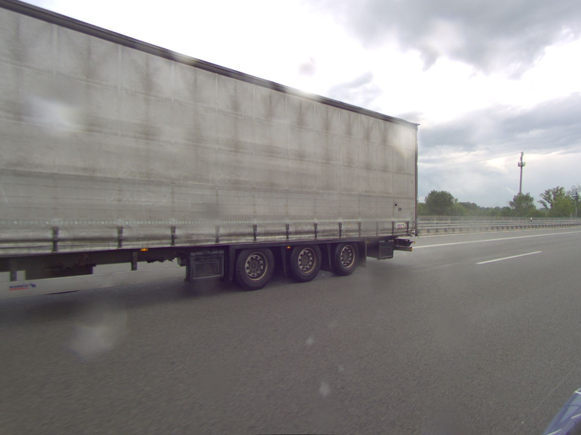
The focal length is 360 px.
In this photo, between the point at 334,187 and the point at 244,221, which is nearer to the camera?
the point at 244,221

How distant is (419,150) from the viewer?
10323 mm

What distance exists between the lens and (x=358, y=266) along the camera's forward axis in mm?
8679

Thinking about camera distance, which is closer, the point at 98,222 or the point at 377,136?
the point at 98,222

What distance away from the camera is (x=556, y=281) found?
782 centimetres

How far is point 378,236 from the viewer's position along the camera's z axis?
33.1 feet

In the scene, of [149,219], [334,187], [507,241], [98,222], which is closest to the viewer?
[98,222]

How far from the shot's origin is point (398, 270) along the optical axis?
909 centimetres

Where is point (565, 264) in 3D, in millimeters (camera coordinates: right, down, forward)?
(8034, 1315, 10397)

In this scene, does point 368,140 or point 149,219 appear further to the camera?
point 368,140

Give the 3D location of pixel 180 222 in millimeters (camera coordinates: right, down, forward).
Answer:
(-1768, 67, 5827)

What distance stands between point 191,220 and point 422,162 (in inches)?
287

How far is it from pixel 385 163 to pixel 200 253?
5.49m

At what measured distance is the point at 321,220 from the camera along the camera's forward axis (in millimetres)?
7928

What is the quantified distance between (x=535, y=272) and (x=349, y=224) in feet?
16.3

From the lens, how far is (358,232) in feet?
28.4

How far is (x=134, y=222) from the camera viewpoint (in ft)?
17.7

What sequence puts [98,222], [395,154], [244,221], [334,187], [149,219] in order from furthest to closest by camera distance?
[395,154] → [334,187] → [244,221] → [149,219] → [98,222]

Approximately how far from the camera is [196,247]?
6.23m

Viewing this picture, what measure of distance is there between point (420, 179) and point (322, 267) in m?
4.52

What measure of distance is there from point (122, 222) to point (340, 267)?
4830 millimetres

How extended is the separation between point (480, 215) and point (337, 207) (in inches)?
1235

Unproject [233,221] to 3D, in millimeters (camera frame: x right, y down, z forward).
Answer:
(-1010, 70, 6453)
